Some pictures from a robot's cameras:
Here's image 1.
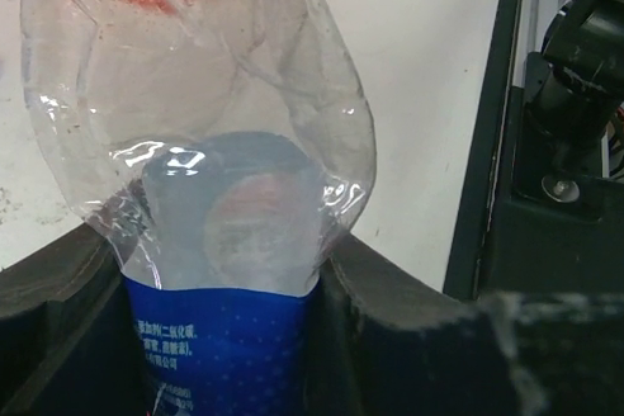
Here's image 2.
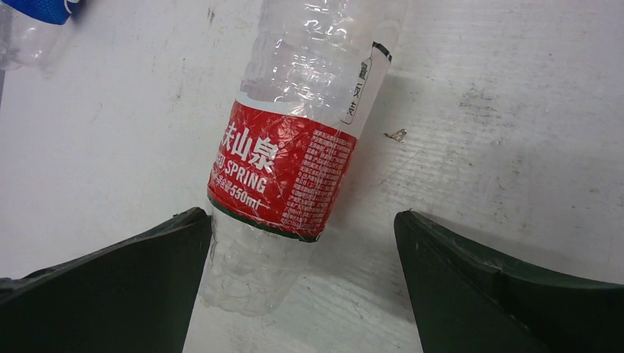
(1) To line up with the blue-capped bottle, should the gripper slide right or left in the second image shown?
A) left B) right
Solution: A)
